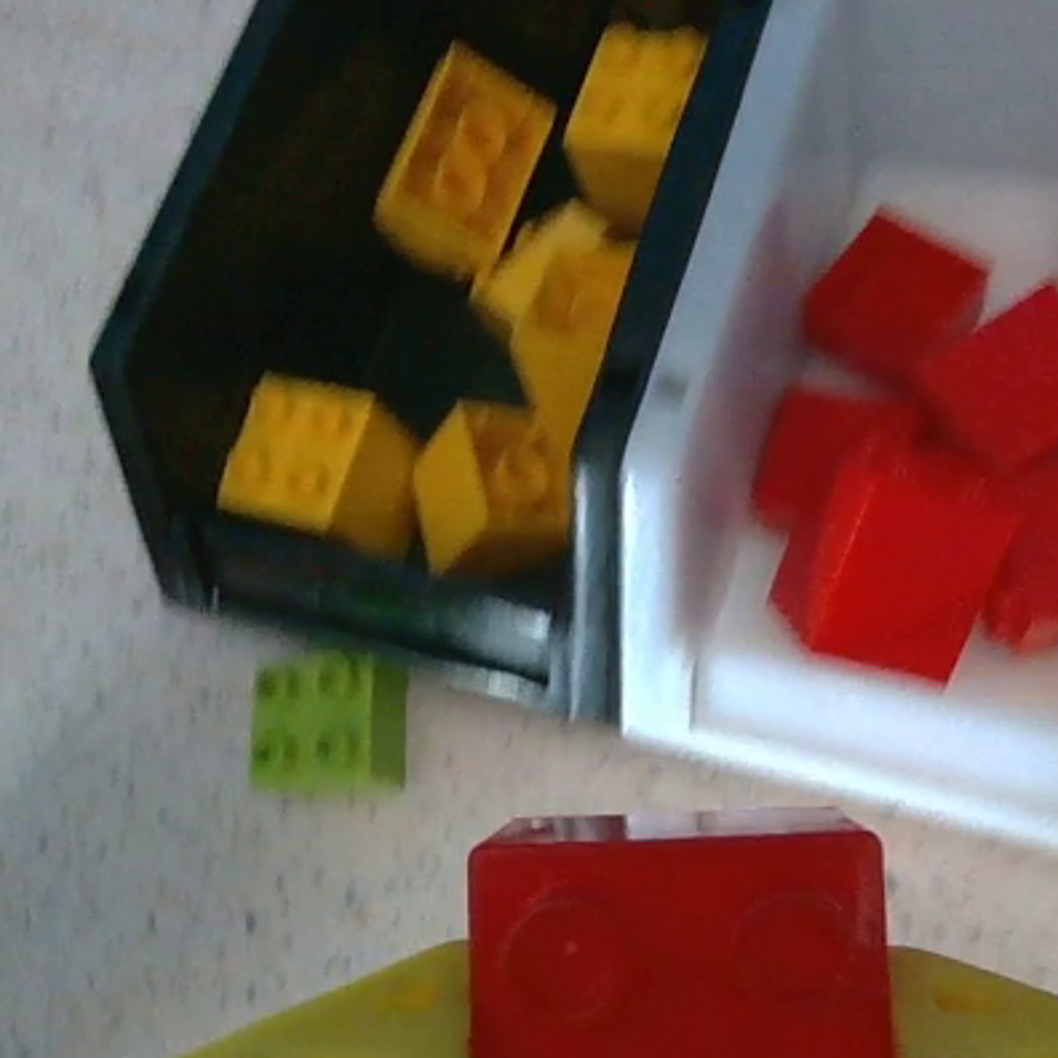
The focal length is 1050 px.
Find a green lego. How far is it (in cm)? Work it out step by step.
Position in the image: (329, 712)
Opposite edges: (255, 722), (404, 722)
Span in the image = 404 - 255 = 149 px
True span: about 3.5 cm
Distance = focal length * true span / span in the image = 1050 * 3.5 / 149 = 24.7 cm
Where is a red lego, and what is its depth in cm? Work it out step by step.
Position in the image: (685, 1040)
Opposite edges: (471, 1029), (891, 1029)
Span in the image = 891 - 471 = 420 px
True span: about 3.0 cm
Distance = focal length * true span / span in the image = 1050 * 3.0 / 420 = 7.5 cm
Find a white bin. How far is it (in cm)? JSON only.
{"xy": [957, 97], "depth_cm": 24.9}
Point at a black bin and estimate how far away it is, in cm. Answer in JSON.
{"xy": [263, 271], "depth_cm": 24.7}
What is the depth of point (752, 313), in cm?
20.7
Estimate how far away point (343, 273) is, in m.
0.274
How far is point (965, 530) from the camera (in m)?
0.200
